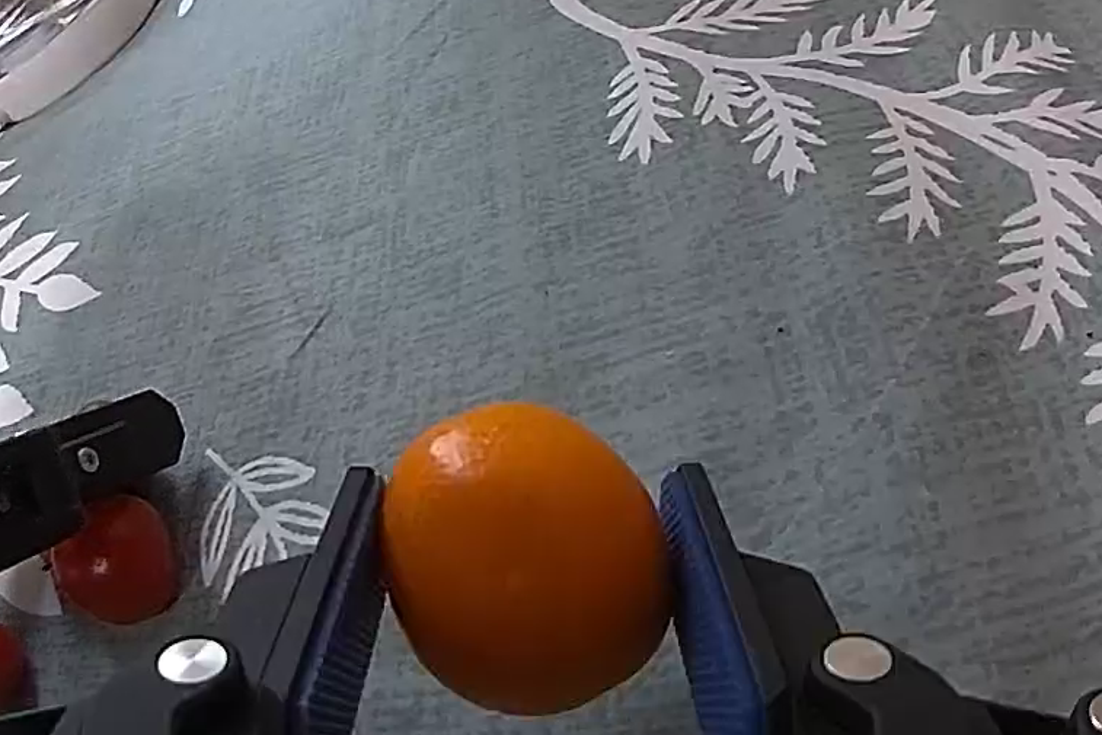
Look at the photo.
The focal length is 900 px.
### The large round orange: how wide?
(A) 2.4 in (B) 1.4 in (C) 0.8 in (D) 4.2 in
(B) 1.4 in

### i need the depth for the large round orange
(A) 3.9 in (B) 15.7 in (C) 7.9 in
(A) 3.9 in

